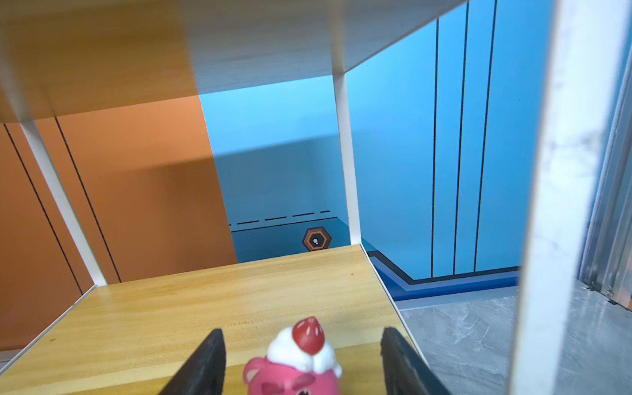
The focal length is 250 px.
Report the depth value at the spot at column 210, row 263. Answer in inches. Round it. About 16 in.
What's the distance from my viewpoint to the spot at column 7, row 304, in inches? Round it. The camera is 16 in from the spot at column 7, row 304.
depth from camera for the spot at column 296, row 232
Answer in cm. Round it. It's 40 cm away.
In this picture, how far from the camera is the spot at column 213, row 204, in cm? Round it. I'd say 38 cm.
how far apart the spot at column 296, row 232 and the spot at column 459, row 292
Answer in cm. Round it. Estimated: 30 cm.
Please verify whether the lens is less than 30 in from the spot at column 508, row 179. Yes
